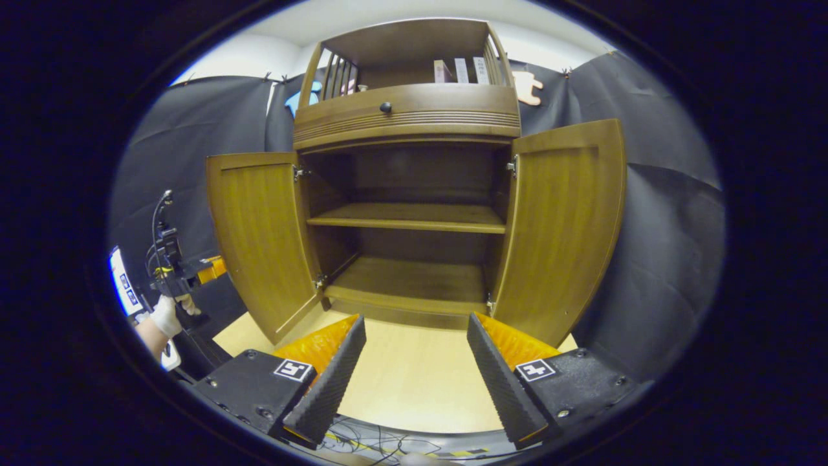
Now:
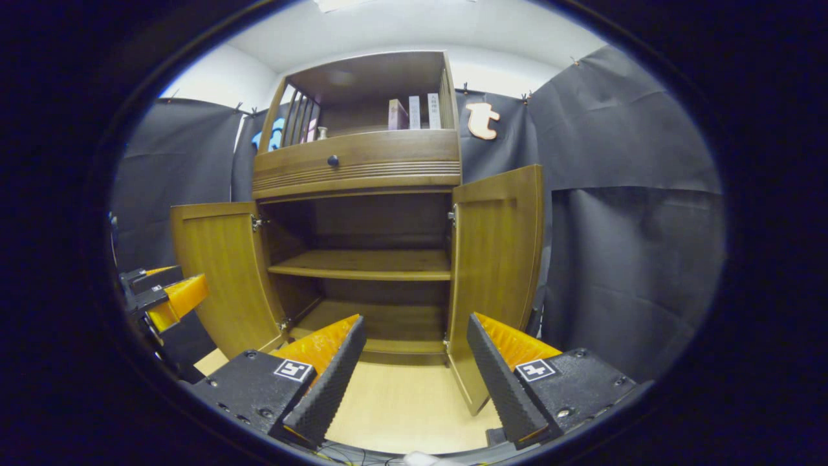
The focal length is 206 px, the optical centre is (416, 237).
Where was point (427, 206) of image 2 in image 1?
[475, 162]
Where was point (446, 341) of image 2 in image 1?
[490, 302]
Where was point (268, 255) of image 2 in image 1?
[308, 207]
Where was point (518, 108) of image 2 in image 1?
[560, 81]
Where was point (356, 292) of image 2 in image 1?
[397, 248]
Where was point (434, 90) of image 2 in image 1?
[479, 55]
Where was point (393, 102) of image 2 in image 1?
[438, 62]
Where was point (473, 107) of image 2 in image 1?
[516, 75]
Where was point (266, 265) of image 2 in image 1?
[306, 217]
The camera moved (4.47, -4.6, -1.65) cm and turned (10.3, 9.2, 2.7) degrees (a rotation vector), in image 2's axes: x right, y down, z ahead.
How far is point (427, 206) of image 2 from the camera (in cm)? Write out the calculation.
Same point in image 1: (475, 162)
Lens distortion: too large to triangulate
Depth by eye ~ 71.8 cm
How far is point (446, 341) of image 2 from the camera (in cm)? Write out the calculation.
Same point in image 1: (490, 302)
Lens distortion: too large to triangulate
Depth by eye ~ 49.4 cm
